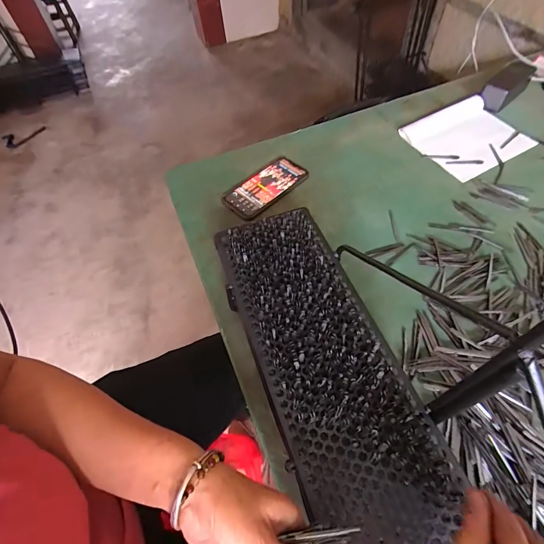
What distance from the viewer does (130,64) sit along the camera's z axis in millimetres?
2187

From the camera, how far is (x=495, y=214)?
0.568 m

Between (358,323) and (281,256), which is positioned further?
(281,256)

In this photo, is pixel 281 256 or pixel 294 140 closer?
pixel 281 256

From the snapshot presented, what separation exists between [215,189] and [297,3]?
6.231 feet

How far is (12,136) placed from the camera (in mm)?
1958

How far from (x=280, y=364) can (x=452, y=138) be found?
59.7 centimetres

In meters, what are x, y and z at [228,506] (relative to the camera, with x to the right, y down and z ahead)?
(-0.033, 0.175, 0.249)

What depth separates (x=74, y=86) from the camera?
220.5cm

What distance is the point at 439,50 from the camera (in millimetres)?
1245

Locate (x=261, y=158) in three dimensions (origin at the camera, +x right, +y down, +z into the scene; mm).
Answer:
(-21, -229, 678)

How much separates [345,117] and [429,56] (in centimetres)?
85.2

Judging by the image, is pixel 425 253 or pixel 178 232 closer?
pixel 425 253

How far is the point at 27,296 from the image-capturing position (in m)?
1.323

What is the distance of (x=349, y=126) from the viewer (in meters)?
0.720

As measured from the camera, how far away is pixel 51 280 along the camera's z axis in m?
1.318

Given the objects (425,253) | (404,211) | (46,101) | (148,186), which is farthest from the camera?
(46,101)

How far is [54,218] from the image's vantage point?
164.7 centimetres

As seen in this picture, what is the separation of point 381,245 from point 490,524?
38.6cm

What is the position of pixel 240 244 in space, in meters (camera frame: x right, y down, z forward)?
(-0.044, -0.037, 0.457)

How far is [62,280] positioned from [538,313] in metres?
1.469

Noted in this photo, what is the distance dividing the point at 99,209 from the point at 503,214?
1.661m

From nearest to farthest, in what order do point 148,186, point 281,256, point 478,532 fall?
point 478,532 < point 281,256 < point 148,186
